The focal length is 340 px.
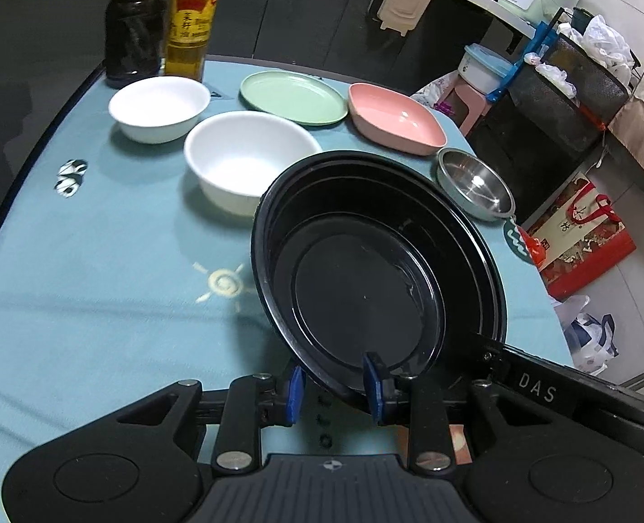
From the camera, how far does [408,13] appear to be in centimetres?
110.8

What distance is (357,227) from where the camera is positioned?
0.738 feet

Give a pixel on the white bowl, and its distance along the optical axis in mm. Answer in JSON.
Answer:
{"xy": [247, 160], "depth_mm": 298}

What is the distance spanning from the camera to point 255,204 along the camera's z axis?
240mm

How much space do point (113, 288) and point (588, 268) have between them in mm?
1121

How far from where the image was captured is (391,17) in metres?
1.13

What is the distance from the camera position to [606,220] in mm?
743

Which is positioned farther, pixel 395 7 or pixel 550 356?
pixel 395 7

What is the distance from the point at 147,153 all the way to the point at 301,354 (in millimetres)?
264

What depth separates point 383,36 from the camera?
130.6 cm

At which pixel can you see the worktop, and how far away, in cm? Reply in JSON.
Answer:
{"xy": [106, 260], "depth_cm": 21.4}

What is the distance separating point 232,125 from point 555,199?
1.11m

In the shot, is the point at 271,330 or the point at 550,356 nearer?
the point at 271,330

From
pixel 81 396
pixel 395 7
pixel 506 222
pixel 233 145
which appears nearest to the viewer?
pixel 81 396

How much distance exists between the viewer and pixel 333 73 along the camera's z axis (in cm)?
147.1

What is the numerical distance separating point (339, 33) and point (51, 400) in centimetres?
161.3

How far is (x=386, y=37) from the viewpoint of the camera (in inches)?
51.59

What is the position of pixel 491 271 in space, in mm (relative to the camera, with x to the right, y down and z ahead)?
(109, 6, 199)

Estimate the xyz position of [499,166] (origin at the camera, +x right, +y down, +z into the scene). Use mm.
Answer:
(582, -322, 986)
